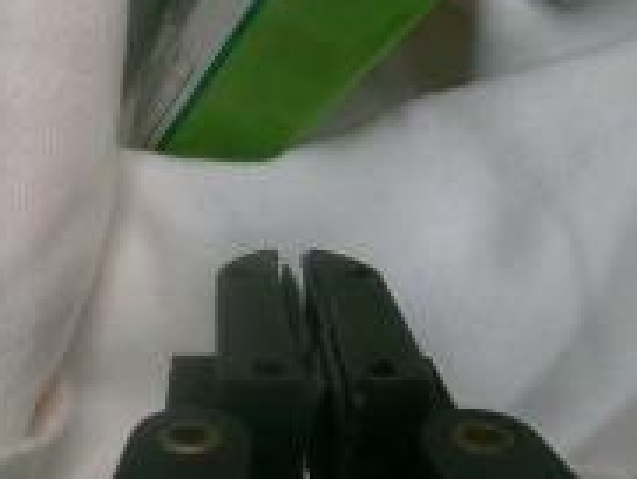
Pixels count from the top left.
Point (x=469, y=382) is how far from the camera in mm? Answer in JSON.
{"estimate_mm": 134}
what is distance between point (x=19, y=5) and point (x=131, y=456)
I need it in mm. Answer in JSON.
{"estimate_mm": 72}
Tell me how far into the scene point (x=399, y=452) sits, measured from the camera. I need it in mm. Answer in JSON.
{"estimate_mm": 77}
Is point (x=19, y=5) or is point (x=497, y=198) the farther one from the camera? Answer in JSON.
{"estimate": "point (x=497, y=198)"}
